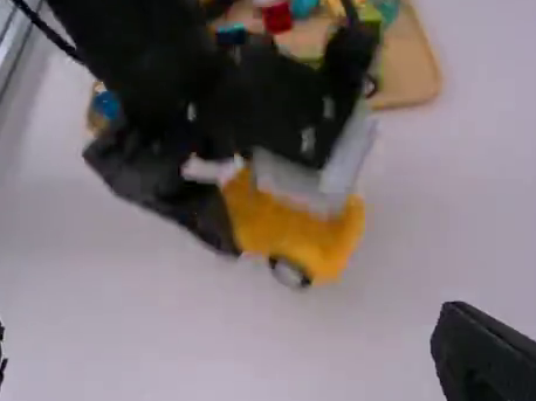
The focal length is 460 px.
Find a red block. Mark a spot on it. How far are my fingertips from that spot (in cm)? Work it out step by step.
Where the fingertips would meet: at (220, 330), depth ≈ 9.5 cm
Red block: at (276, 15), depth ≈ 53.9 cm
Forward = object depth − fingertip depth = 53.9 − 9.5 = 44.4 cm
Right of the fingertips ≈ 7.0 cm
Down from the fingertips ≈ -20.7 cm
Distance = √(forward² + right² + down²) = √(44.4² + 7.0² + (-20.7)²) = 49.5 cm
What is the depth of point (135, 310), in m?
0.388
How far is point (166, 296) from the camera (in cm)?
38.9
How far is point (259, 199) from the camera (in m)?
0.276
